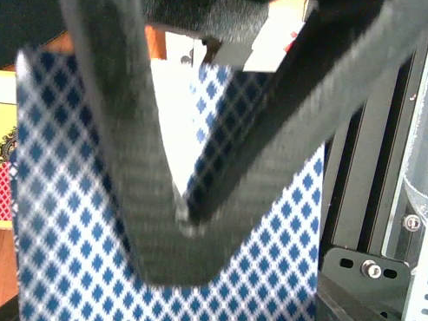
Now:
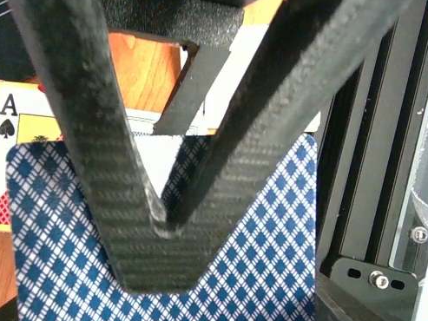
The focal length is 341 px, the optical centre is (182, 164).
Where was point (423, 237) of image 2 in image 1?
[415, 225]
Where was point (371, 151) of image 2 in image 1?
[363, 138]
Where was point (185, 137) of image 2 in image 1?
moved
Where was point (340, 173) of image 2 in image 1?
[332, 162]
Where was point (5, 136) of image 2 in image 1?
out of view
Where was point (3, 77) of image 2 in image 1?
out of view
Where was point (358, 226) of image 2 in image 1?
[350, 215]
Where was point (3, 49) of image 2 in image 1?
out of view
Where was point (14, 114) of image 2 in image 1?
out of view
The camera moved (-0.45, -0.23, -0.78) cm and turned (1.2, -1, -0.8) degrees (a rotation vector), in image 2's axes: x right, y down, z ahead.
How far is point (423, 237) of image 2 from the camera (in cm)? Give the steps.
In image 1: (415, 225)
Lens distortion: small
With the camera's turn undone = (415, 225) rotated by (-1.2, 1, 0.8) degrees = (424, 237)
Shift in x = 424 − 423 = 1 px, too small to triangulate
Depth ≈ 25.5 cm
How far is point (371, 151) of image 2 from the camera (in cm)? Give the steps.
In image 1: (363, 138)
Lens distortion: small
With the camera's turn undone = (363, 138) rotated by (-1.2, 1, 0.8) degrees = (371, 148)
Shift in y = 148 − 151 = -3 px, too small to triangulate
Depth ≈ 25.4 cm
